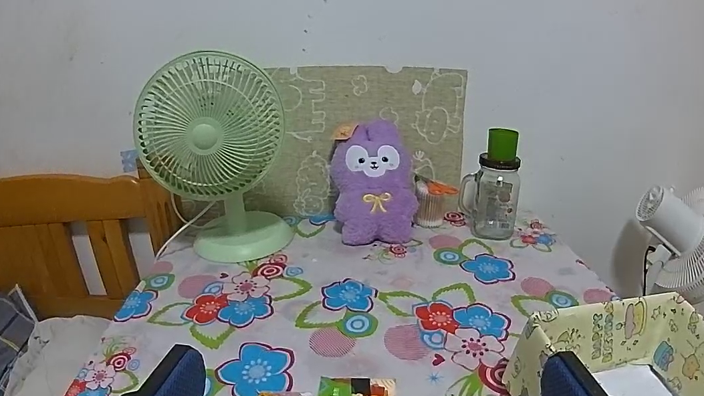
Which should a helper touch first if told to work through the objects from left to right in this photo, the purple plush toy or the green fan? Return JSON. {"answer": "the green fan"}
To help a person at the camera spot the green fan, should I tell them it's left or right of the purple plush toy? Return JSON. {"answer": "left"}
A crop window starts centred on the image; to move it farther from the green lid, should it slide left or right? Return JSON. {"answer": "left"}
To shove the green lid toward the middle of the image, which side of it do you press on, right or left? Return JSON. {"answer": "right"}
